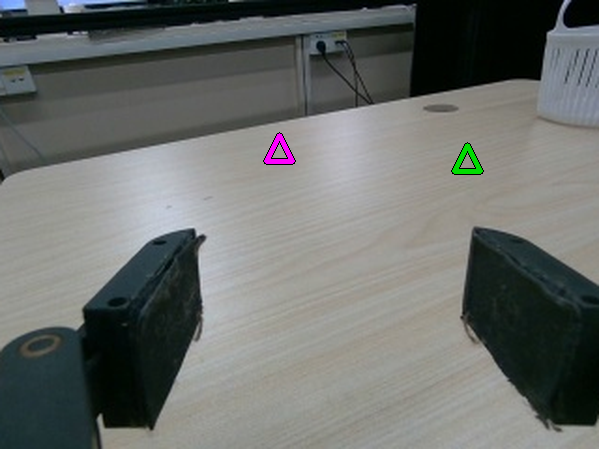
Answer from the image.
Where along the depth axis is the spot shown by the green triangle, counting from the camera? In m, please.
0.401 meters

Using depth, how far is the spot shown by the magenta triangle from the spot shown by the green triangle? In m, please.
0.199 meters

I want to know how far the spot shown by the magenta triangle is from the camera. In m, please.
0.463 meters

